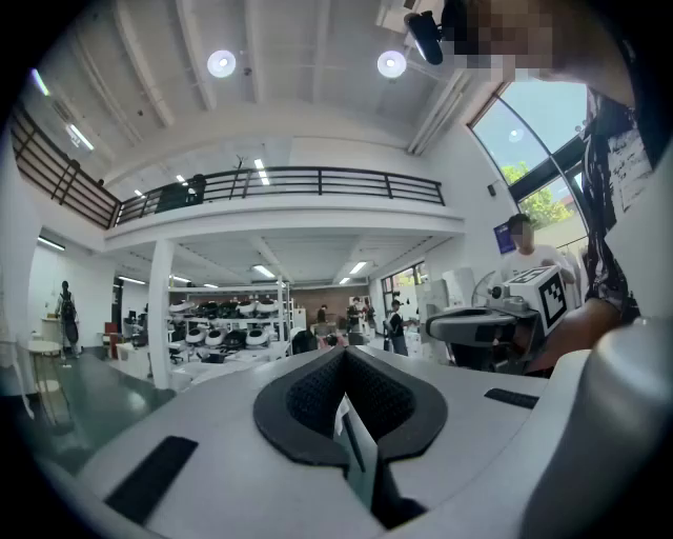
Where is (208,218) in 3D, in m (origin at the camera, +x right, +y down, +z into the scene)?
(-2.024, -0.760, 1.946)

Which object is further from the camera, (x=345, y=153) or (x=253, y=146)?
(x=253, y=146)

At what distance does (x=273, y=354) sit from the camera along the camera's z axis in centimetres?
178.8

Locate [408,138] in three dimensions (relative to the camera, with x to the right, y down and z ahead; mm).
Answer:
(1709, -3350, 3250)

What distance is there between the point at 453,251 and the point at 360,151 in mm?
3029

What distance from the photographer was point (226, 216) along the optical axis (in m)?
1.999

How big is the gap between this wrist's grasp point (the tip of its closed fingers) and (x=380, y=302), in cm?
663.9

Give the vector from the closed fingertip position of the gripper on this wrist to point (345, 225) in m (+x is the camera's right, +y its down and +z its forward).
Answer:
(0.041, -0.672, 2.151)

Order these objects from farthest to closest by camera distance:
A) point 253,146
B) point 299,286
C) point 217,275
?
1. point 299,286
2. point 217,275
3. point 253,146

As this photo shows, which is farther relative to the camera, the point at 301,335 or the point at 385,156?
the point at 385,156

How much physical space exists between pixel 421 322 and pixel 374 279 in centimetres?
336.1

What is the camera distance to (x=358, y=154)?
3100 millimetres

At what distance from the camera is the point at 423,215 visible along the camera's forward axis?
2544 mm

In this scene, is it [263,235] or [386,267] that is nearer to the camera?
[263,235]

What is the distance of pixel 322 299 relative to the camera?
7025 mm

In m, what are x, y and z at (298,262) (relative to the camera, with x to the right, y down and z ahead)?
(-1.304, -0.170, 4.619)

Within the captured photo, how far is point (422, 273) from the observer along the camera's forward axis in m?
4.568

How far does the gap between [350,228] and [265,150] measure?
4.716 meters

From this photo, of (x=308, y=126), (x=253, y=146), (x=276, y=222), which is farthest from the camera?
(x=253, y=146)

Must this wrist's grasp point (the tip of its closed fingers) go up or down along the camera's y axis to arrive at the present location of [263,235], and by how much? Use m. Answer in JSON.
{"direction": "up", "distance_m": 0.555}

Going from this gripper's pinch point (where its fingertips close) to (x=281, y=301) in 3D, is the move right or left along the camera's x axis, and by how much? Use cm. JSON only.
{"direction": "left", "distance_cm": 79.2}

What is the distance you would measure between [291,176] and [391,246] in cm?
288.9

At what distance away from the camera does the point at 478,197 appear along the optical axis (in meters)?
2.239

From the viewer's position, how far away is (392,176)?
287.3 cm

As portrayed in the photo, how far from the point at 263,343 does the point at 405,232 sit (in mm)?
2752

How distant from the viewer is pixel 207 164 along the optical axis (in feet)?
12.913

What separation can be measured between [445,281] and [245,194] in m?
4.113
